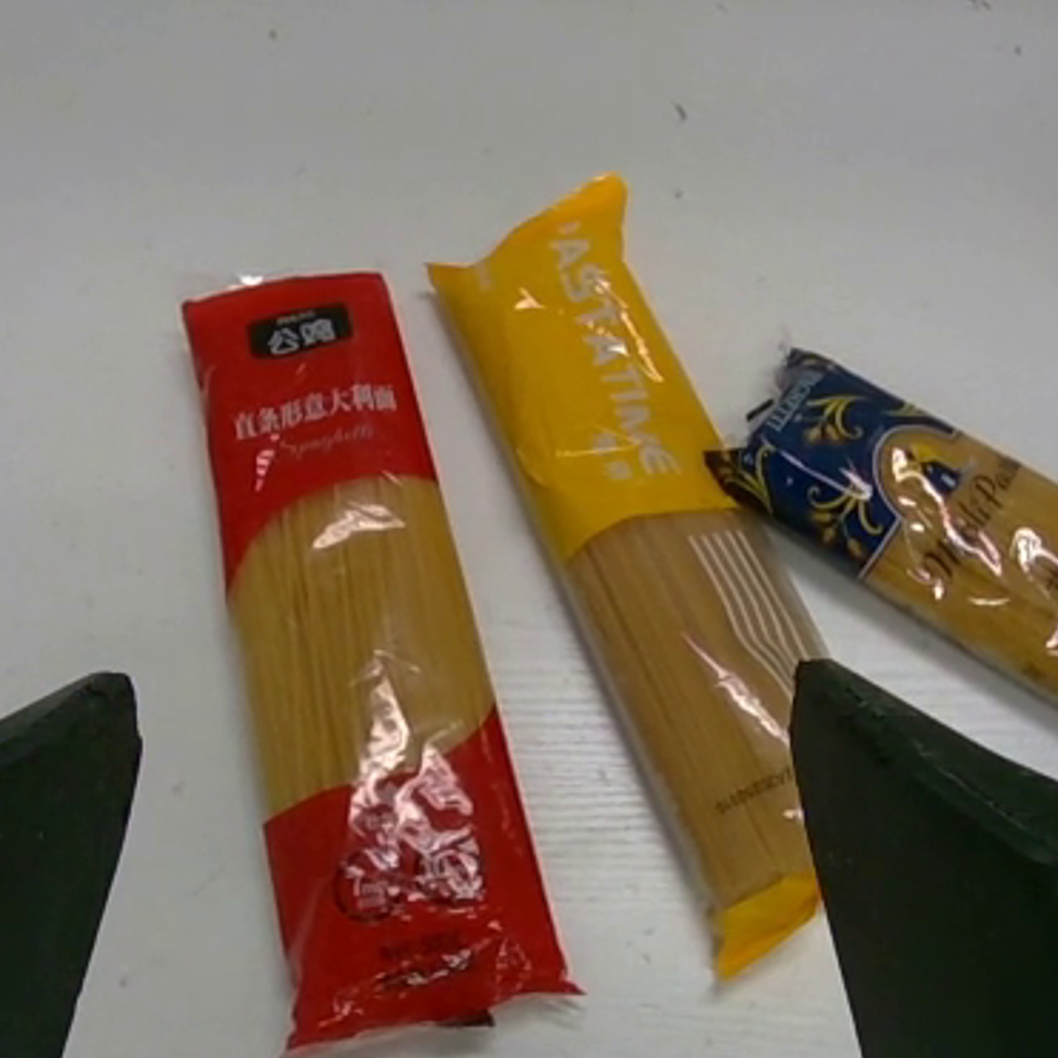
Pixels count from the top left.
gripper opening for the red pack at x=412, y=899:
3 in.
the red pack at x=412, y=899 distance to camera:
13 in.
